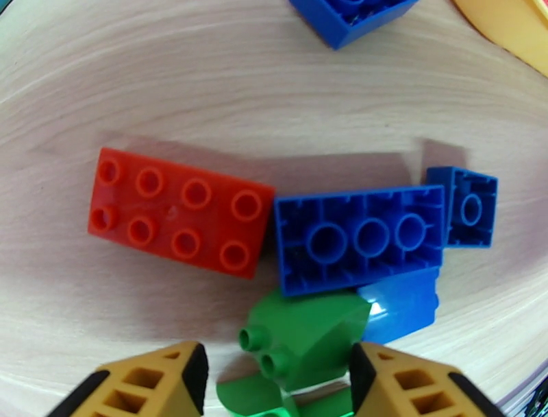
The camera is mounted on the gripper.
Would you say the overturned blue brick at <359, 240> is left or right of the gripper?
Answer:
right
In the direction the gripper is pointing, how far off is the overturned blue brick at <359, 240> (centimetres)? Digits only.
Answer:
2.4
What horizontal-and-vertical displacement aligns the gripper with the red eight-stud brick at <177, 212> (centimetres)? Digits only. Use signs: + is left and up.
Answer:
[3.4, 4.4]
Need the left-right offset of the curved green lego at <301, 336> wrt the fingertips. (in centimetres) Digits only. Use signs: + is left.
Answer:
-0.5
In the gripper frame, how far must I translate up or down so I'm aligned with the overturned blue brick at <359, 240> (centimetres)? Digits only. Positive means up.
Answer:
3.2
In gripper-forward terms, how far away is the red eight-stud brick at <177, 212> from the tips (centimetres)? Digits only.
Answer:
2.1
